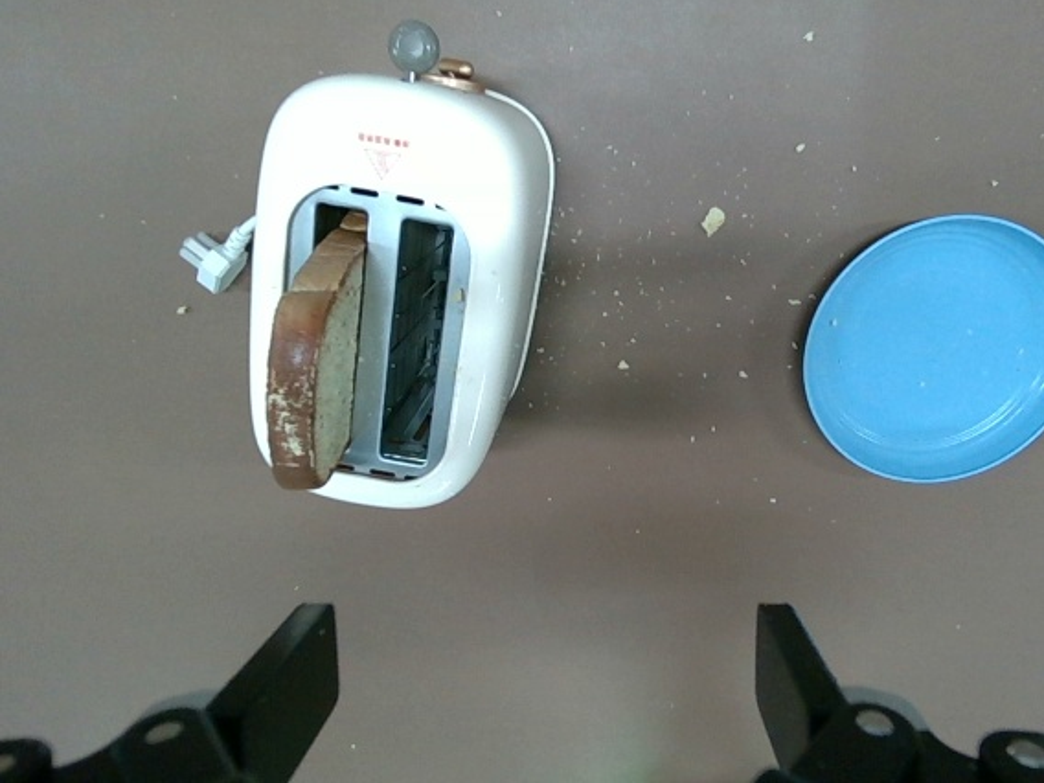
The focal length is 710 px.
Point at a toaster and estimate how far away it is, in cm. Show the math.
Pixel: (423, 168)
Opposite edges: (353, 502), (432, 31)
Span in pixels = √((432 - 353)² + (502 - 31)²) = 478 px
Real span ≈ 24.2 cm
Distance from the camera = focal length × real span / span in pixels = 710 × 24.2 / 478 = 35.9 cm
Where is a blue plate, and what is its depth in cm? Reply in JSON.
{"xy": [945, 350], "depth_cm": 51.8}
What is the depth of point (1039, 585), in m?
0.583
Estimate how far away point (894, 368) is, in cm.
52.2
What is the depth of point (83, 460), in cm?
56.0
